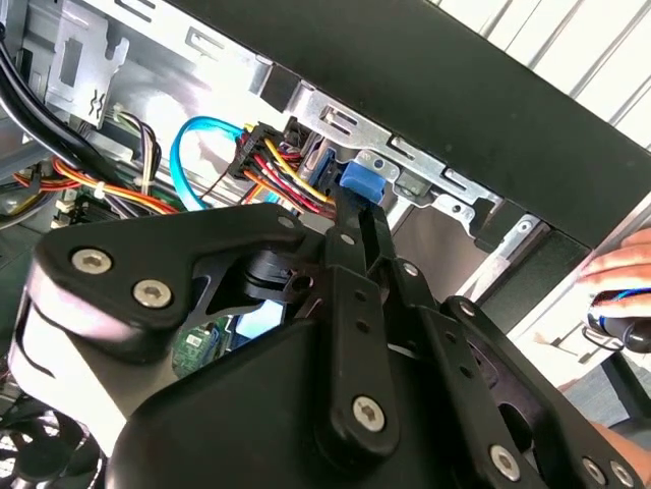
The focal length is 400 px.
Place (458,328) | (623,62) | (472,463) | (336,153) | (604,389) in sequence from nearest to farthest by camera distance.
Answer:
(472,463), (458,328), (336,153), (623,62), (604,389)

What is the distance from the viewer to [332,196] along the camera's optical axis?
15.4cm

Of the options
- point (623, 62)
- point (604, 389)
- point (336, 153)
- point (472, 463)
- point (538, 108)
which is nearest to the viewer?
point (472, 463)

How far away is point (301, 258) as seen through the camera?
113mm

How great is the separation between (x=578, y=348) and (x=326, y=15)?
1.360 feet

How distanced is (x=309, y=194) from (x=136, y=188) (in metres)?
0.194

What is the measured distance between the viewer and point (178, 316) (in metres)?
0.071

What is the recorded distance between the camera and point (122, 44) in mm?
223

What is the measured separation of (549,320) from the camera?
1.250 ft

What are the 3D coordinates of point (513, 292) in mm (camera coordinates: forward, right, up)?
(156, 74, -20)

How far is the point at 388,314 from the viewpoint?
4.61 inches

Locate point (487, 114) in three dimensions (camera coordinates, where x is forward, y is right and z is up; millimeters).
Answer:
(124, 51, 40)

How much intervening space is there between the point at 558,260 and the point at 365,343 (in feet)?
0.345

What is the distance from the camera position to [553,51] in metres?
0.275

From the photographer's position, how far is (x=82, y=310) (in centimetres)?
6.6

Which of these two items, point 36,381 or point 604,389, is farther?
point 604,389

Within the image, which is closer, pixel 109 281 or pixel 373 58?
pixel 109 281

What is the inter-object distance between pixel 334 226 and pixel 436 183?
0.041m

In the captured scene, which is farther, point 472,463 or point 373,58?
point 373,58

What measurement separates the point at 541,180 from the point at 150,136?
228mm

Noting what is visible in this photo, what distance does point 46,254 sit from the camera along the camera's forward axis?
69 mm

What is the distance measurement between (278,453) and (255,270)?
2.22 inches

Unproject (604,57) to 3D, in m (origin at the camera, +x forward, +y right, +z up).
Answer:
(0.277, 0.195, 0.128)
